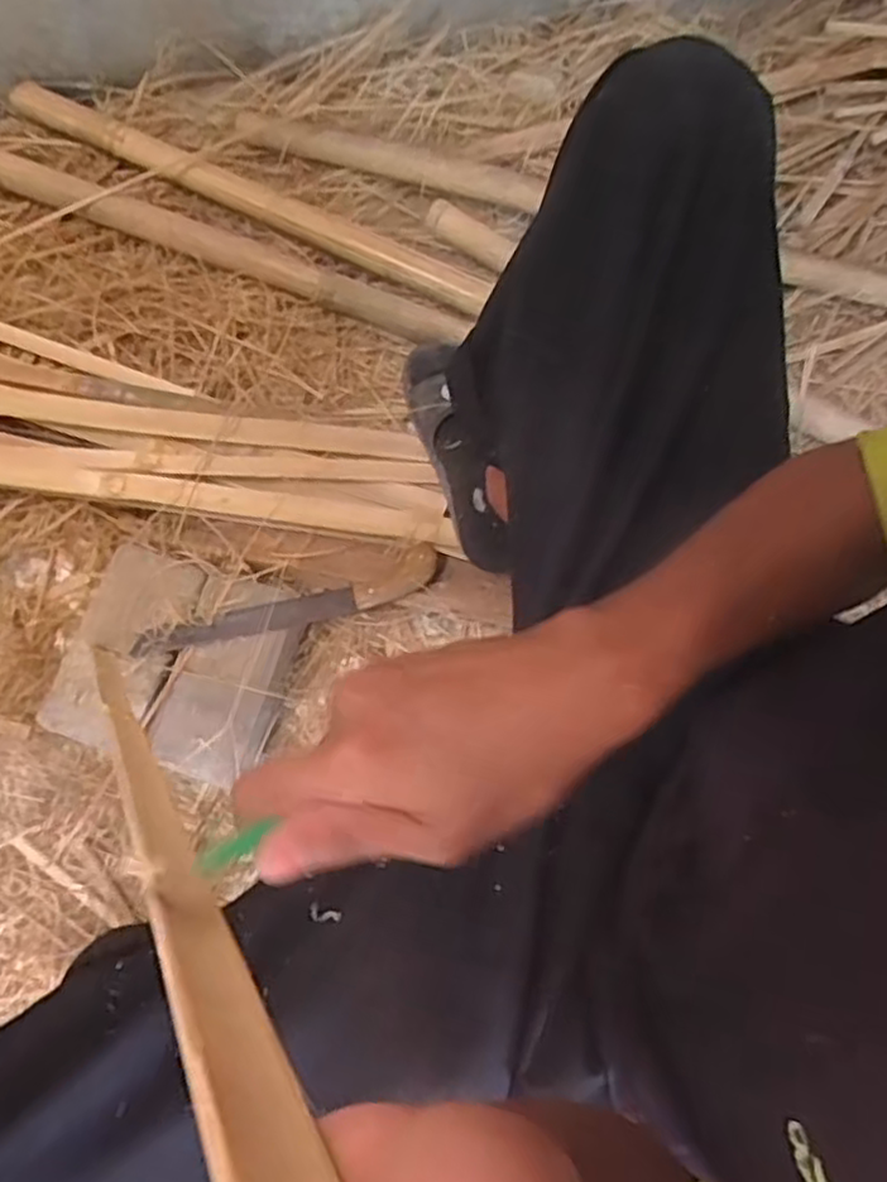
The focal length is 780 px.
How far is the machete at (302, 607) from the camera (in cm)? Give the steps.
Edges: (131, 655), (438, 558)
True span: about 33.4 cm
Span in pixels = sqrt((438 - 131)^2 + (655 - 558)^2) = 322 px
Distance = focal length * true span / span in pixels = 780 * 33.4 / 322 = 80.9 cm
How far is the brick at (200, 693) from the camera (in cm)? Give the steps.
Edges: (81, 631), (286, 694)
True span: about 22.2 cm
Span in pixels = sqrt((286 - 81)^2 + (694 - 631)^2) = 214 px
Distance = focal length * true span / span in pixels = 780 * 22.2 / 214 = 80.9 cm
